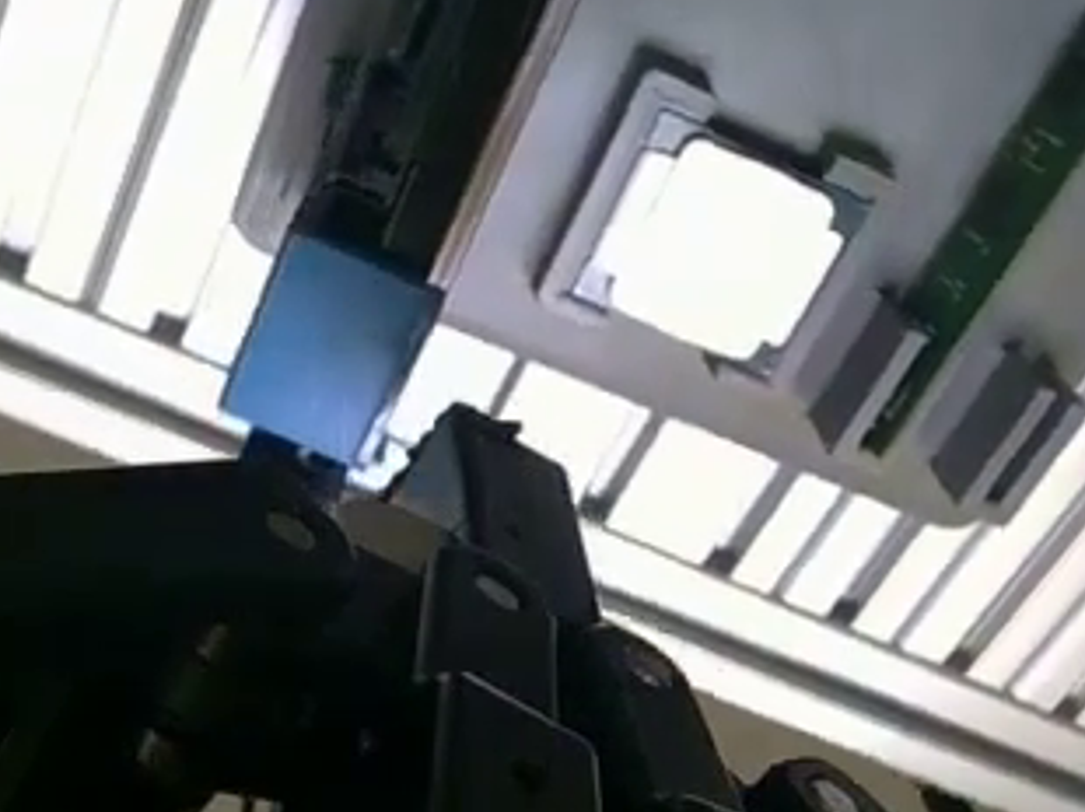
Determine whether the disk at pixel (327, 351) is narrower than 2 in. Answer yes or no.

Yes.

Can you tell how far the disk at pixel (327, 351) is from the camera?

6.7 in.

